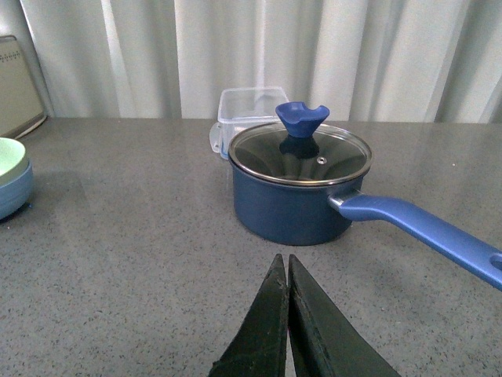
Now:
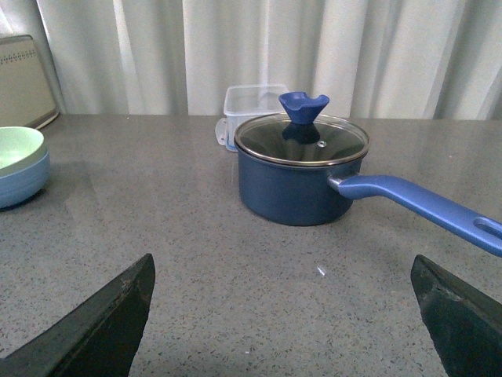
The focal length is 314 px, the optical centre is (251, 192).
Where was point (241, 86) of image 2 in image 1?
[237, 89]
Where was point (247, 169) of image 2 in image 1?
[242, 186]
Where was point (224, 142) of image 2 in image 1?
[219, 150]
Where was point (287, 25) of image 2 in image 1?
[284, 25]
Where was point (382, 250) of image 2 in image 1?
[385, 273]
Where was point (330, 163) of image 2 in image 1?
[331, 183]
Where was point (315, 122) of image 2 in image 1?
[314, 133]
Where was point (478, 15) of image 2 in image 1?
[483, 14]
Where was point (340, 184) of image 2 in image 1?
[341, 205]
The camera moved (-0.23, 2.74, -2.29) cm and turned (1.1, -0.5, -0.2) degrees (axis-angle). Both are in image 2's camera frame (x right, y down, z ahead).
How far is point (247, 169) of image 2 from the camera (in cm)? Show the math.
Same point in image 1: (242, 186)
Lens distortion: small
Corrected for the turn = (242, 186) rotated by (-1.1, 0.5, 0.2) degrees = (245, 192)
Disparity in y = 192 − 169 = 23 px
Pixels from centre = 192 − 192 = 0 px
Depth = (focal length × move down − pixels from centre × move ahead) / disparity = (314 × 2.74 − 0 × (-2.29)) / 23 = (860.36 − 0) / 23 = 860.36 / 23 = 37.4 cm
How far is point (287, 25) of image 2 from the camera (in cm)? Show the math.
Same point in image 1: (284, 25)
Lens distortion: small
Corrected for the turn = (284, 25) rotated by (-1.1, 0.5, 0.2) degrees = (287, 33)
Disparity in y = 33 − 25 = 8 px, too small to triangulate
Estimated depth ≈ 65.7 cm
